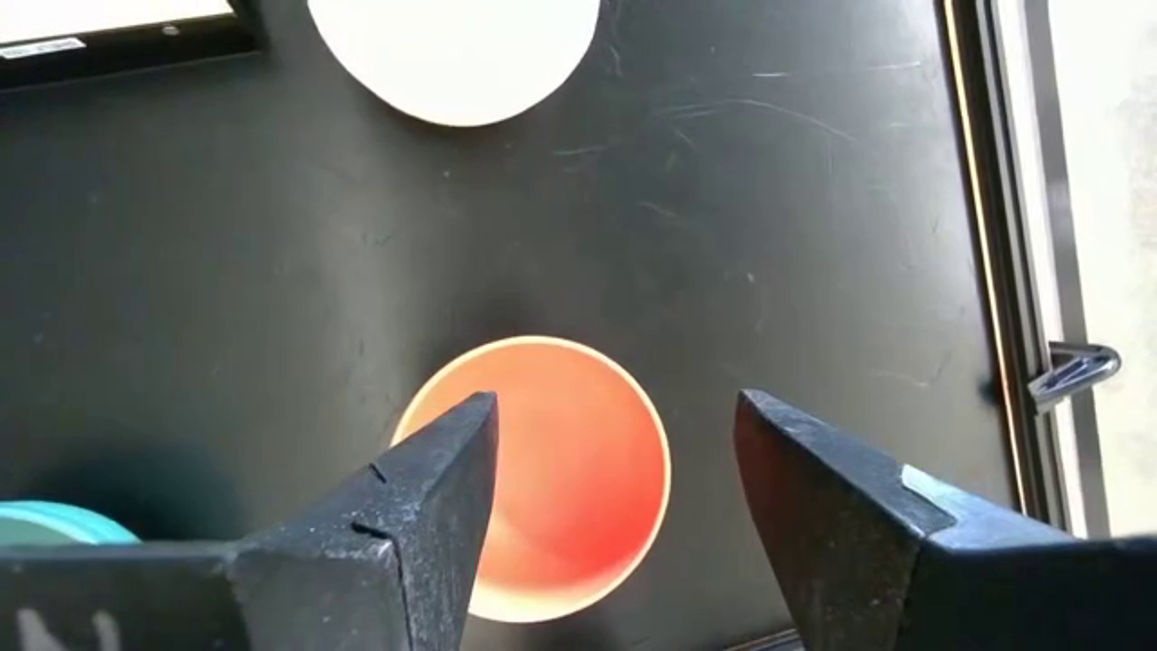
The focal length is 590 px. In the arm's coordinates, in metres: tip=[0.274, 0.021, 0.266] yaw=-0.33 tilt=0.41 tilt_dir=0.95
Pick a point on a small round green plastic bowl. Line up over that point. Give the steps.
Small round green plastic bowl: at (38, 523)
Spot straight below the gripper: (547, 368)
Offset right in the image ≈ -0.246 m
Offset up in the image ≈ -0.073 m
Image right, in the arm's axes = (cos(yaw), sin(yaw)) = (cos(-0.33), sin(-0.33)) = (0.946, -0.324)
Image up, in the arm's axes = (-sin(yaw), cos(yaw)) = (0.324, 0.946)
Move = offset right * image right + offset up * image up = -0.246 * (0.946, -0.324) + (-0.073) * (0.324, 0.946) = (-0.256, 0.011) m
Target = tip + move = (0.274, 0.021) + (-0.256, 0.011) = (0.018, 0.032) m
Distance to move = sqrt((-0.256)^2 + 0.011^2) = 0.256 m
Lined up already (within 0.02 m)? 0.256 >= 0.02, so no
